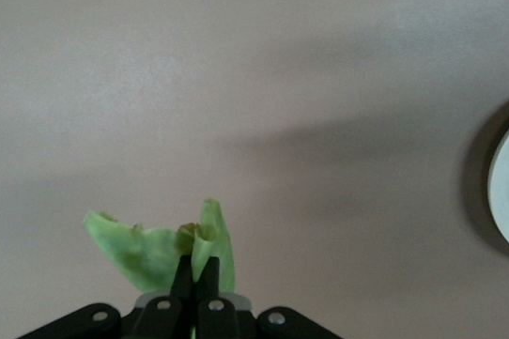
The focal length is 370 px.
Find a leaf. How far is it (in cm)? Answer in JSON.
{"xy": [164, 247], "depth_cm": 16.2}
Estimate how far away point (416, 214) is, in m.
0.390
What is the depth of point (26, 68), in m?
0.376
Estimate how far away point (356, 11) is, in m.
0.349
